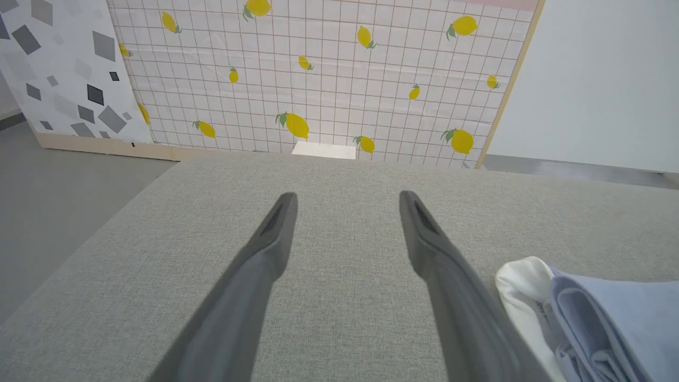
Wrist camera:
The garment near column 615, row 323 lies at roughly 15.0 centimetres from the camera.
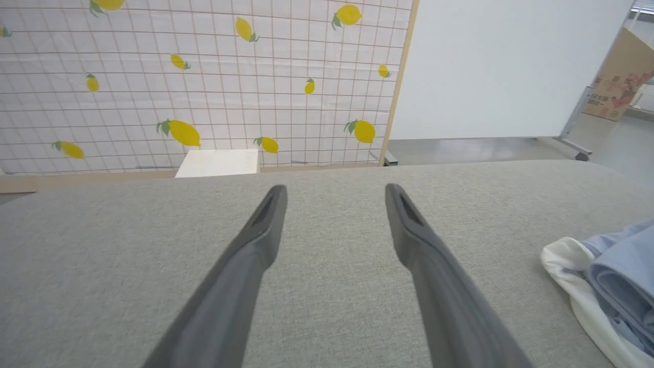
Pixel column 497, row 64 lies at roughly 105.0 centimetres from the camera.
